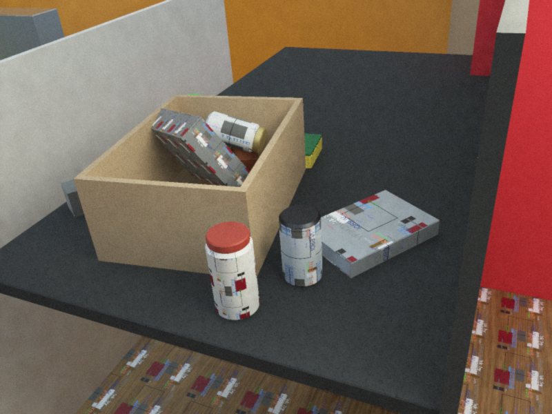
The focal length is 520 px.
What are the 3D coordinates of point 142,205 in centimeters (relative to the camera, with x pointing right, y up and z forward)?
(-21.8, 0.3, 85.0)

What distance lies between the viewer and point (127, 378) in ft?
5.88

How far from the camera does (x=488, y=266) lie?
6.562ft

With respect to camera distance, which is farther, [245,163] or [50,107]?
[50,107]

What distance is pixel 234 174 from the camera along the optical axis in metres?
1.02

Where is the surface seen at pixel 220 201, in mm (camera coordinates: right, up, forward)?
(-86, 8, 805)

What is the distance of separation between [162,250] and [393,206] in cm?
43.1

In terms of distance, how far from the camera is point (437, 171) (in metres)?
1.14

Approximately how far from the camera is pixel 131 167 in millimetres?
1007

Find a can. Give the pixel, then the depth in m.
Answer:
[301,245], 0.798 m

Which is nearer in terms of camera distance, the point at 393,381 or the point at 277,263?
the point at 393,381

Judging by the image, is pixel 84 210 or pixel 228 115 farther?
pixel 228 115

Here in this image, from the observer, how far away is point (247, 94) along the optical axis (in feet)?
5.42

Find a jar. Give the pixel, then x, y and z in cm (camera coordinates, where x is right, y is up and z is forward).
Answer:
[232, 270], at (-6.1, -8.9, 73.5)

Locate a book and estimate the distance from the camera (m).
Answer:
(373,232), 0.911 m

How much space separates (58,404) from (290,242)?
1.20 meters

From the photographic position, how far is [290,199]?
1.07 meters

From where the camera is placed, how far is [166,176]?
1.15m

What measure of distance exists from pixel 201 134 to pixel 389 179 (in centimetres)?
42.5

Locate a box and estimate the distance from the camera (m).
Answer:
[199, 148], 0.969 m

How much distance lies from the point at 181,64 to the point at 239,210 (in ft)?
4.18
